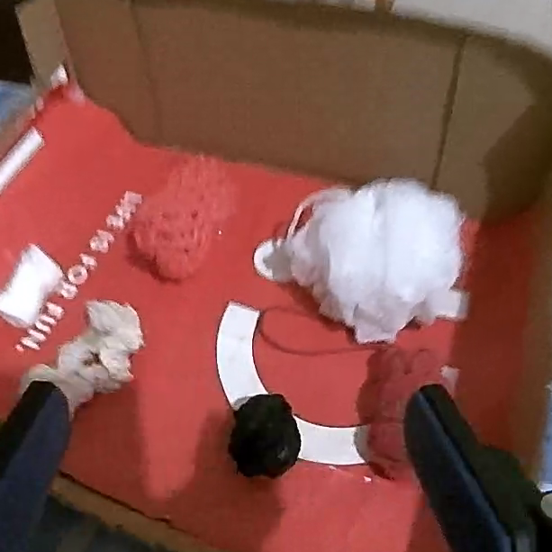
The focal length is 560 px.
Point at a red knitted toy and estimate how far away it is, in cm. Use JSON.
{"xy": [175, 227], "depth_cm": 30.6}
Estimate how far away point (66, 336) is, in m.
0.320
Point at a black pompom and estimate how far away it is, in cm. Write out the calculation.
Location: (265, 442)
Edges: (230, 436), (299, 436)
Size in pixels = 299 - 230 = 69 px
Actual size ≈ 3.2 cm
Depth = focal length · actual size / size in pixels = 560 · 3.2 / 69 = 26.0 cm
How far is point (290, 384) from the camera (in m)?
0.290
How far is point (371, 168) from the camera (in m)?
0.364
